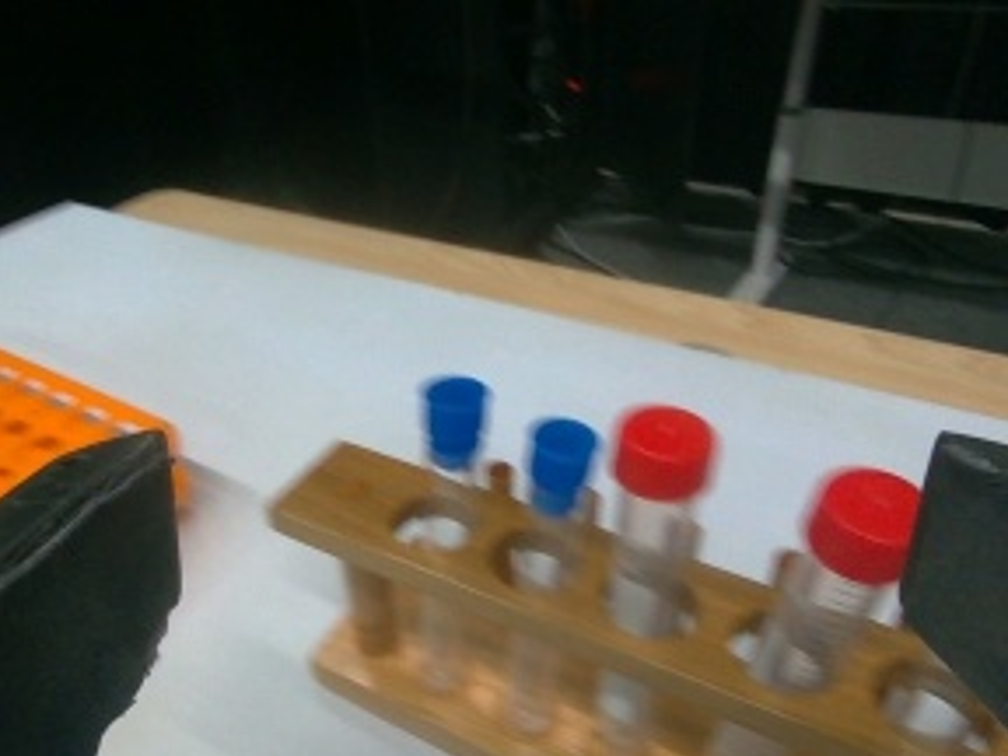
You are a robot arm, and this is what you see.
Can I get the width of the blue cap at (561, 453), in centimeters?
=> Approx. 1.2 cm
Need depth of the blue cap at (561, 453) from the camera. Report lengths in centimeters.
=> Approx. 16.9 cm
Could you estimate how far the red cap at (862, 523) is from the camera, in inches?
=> Approx. 5.2 in
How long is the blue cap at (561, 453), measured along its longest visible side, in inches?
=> Approx. 0.9 in
